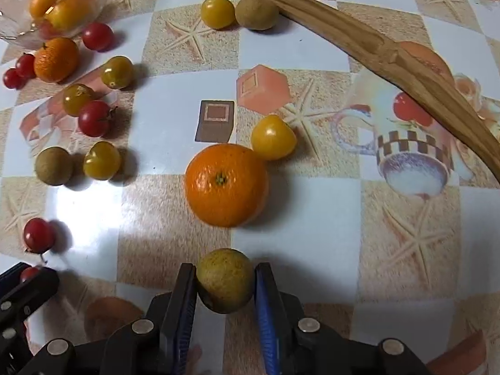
Which would turn out longer in real life, the orange seen at (226, 180) or the tan-green fruit seen at (224, 270)? -> the orange
On the screen, which way vertically is the long wooden back scratcher from the orange seen at (226, 180)? Up or down? -> up
Look at the long wooden back scratcher: is the orange seen at (226, 180) to its left or its right in the photo? -> left
What camera-frame translation would place the brownish-green round fruit seen at (257, 13) exactly where the tan-green fruit seen at (224, 270) is (left/right, up/down, forward/back)? Report lengths in inches. A rough figure will do. -> left 1 in / down 5 in / back 1 in
